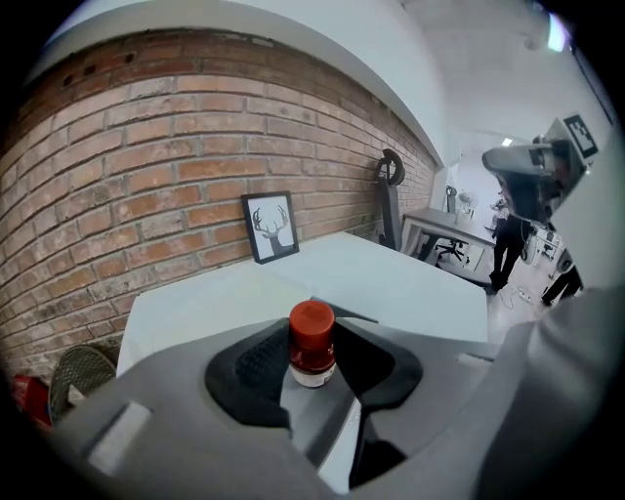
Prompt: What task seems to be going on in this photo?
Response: A gripper is holding a small red-capped container over a white table, seemingly to pick it up or place it.

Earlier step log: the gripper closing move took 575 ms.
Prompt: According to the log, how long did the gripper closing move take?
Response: The gripper closing move took 575 ms.

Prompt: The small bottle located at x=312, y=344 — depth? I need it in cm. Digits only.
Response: 9

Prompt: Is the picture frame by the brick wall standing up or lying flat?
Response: Standing up, leaning back slightly

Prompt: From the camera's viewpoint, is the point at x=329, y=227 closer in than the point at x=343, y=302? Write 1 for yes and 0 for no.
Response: 0

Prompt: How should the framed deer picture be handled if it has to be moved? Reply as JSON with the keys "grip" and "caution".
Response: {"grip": "hold the frame by its outer edges", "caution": "move it slowly and avoid pressing on the front or knocking it over"}

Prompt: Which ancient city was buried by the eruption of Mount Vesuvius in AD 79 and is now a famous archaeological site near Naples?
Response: Pompeii was buried by the eruption of Mount Vesuvius in AD 79.

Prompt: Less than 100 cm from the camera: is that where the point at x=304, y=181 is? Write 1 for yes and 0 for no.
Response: 1

